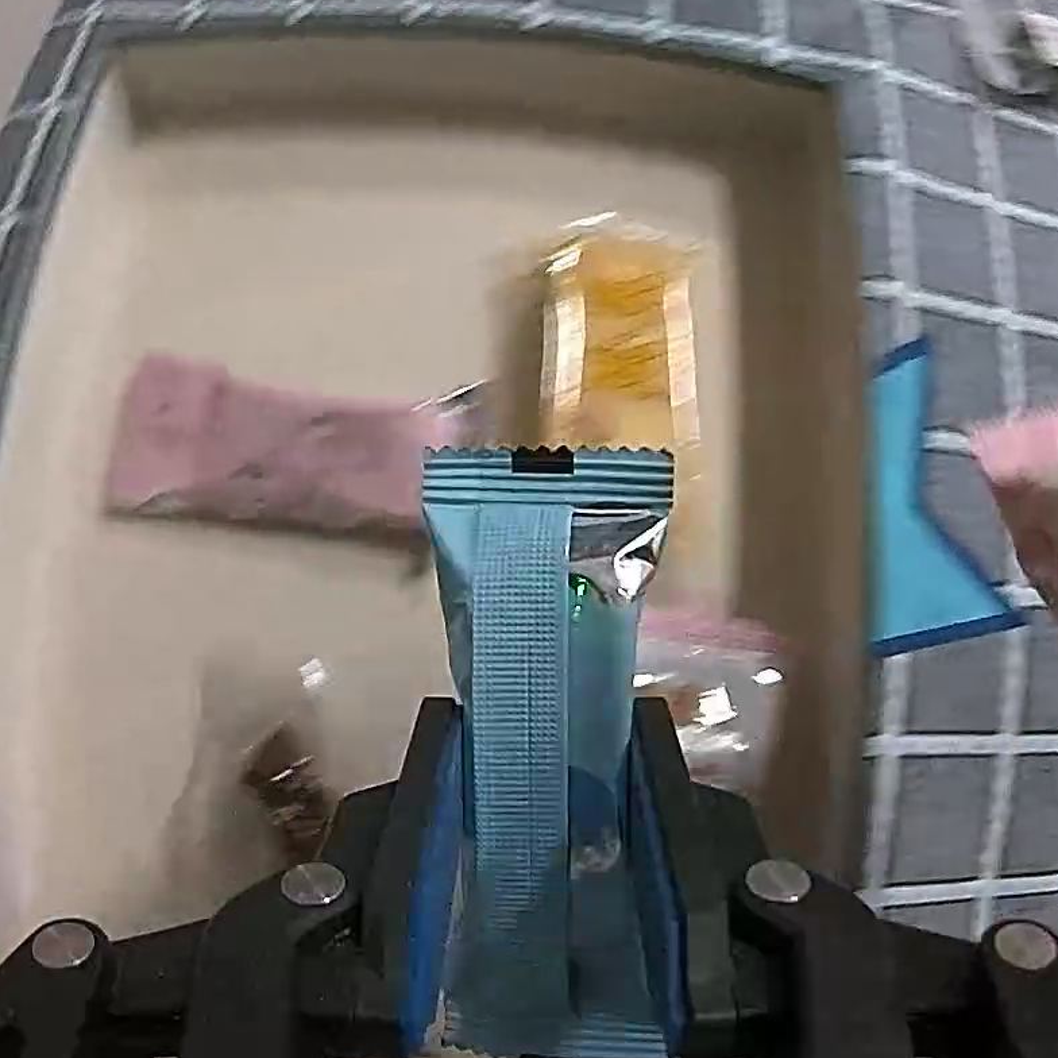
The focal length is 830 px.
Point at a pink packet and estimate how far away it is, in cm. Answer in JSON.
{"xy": [251, 455], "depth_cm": 18.7}
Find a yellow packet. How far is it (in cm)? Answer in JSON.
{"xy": [622, 347], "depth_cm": 19.0}
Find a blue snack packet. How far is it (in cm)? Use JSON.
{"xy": [548, 678], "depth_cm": 11.7}
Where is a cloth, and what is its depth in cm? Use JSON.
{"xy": [1034, 246], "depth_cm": 22.1}
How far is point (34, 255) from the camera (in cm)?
17.0
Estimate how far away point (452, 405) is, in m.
0.191
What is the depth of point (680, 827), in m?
0.093
